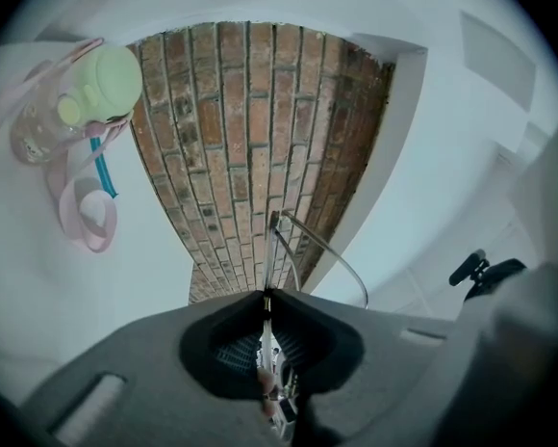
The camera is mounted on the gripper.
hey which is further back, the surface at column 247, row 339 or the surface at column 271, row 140 The surface at column 271, row 140.
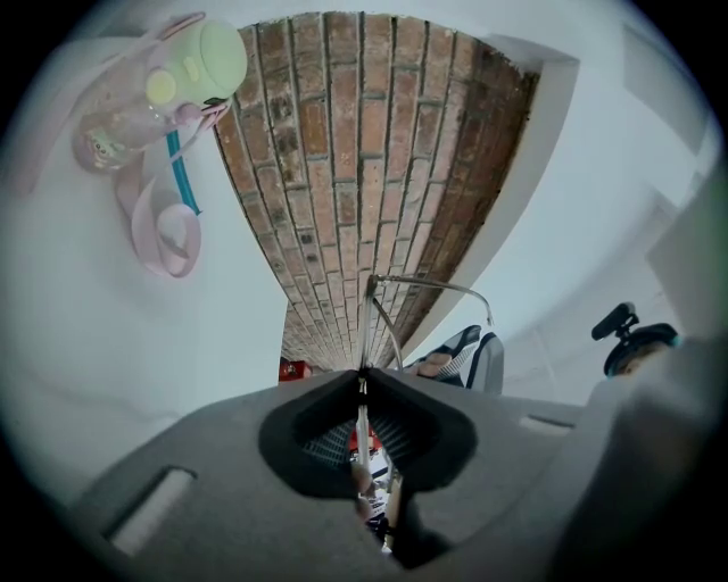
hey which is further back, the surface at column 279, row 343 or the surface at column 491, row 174 The surface at column 279, row 343.
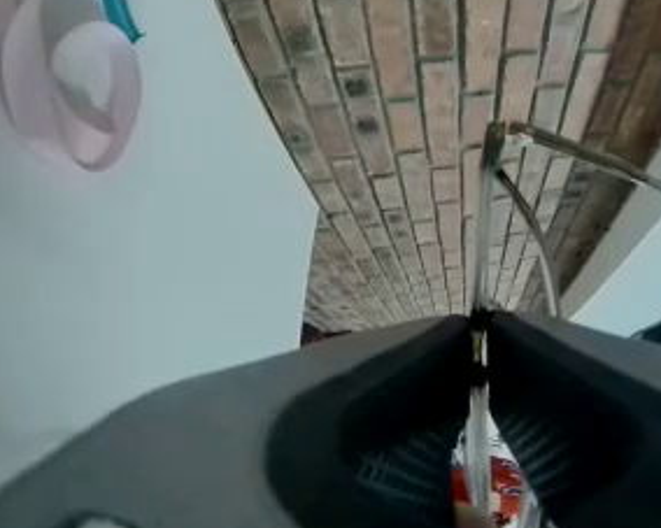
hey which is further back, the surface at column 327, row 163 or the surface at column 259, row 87 The surface at column 327, row 163.
